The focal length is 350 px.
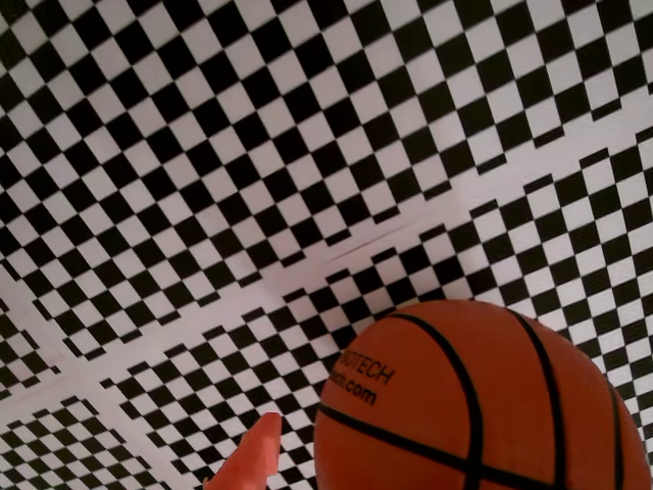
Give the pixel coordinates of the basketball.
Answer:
(481,409)

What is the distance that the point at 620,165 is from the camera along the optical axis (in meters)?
0.088

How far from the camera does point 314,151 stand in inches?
3.48

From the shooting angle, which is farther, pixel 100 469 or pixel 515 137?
pixel 100 469

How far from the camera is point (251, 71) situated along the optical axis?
3.24 inches

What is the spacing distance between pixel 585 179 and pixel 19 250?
0.153 metres

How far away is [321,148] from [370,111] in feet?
0.047

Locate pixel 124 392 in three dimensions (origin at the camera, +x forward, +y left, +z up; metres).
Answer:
(0.116, 0.065, -0.047)

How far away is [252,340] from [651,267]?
4.59 inches

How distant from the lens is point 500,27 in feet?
0.258

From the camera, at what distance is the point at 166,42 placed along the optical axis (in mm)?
80

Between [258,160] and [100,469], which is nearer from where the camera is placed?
[258,160]

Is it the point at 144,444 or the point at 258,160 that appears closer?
the point at 258,160

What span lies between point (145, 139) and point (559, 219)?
10.8cm

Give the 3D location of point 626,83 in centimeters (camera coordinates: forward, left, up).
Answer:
(8.1, -7.1, 3.9)

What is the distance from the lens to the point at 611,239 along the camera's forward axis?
0.312 feet

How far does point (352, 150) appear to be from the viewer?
0.088 meters

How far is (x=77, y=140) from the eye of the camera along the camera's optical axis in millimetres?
88
